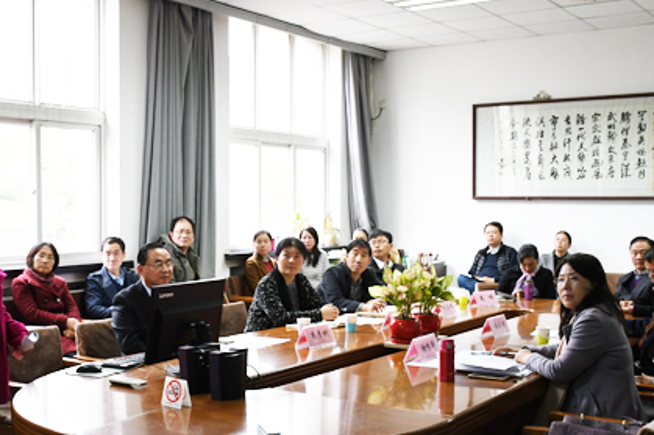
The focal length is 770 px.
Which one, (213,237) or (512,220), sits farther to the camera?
(512,220)

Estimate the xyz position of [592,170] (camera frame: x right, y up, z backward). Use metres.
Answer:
(2.82, 0.50, -8.36)

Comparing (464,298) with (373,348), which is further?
(464,298)

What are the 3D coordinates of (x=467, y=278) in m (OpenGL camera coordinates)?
(1.49, -0.65, -8.27)

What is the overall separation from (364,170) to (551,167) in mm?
2126

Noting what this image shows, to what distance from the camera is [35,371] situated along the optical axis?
4.04 m

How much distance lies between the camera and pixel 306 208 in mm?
9056

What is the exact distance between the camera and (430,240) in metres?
9.28

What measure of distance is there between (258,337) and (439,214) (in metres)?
5.46

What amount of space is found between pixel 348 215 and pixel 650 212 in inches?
130

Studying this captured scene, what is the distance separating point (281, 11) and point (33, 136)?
267cm

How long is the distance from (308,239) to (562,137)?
119 inches

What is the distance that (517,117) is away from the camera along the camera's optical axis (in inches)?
344

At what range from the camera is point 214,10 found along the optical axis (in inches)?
273

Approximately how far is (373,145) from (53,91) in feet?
14.6

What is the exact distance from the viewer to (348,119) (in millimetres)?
9226

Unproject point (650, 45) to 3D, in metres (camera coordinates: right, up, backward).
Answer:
(3.28, 1.74, -8.02)

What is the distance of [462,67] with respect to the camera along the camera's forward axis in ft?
29.6

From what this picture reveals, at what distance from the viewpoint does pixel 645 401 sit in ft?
12.9

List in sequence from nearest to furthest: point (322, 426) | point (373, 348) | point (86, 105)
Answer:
point (322, 426) → point (373, 348) → point (86, 105)

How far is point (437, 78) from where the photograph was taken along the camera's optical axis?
9186 mm

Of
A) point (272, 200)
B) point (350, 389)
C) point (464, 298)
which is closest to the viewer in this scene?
point (350, 389)

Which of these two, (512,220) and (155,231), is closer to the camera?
(155,231)
